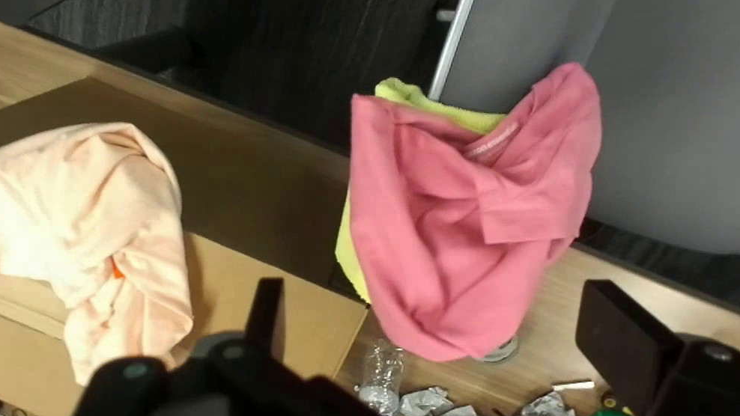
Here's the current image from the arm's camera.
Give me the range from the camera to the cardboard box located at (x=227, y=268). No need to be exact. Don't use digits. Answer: Five hundred forty-three millimetres
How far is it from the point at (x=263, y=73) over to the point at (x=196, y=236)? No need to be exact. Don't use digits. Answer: One thousand thirty-two millimetres
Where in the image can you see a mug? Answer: Not in this picture
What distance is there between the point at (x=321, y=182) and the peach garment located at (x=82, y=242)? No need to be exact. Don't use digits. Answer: Three hundred twenty-eight millimetres
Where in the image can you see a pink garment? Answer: (x=470, y=228)
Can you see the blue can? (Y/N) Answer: N
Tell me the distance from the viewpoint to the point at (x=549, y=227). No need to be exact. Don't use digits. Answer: Three hundred twenty-three millimetres
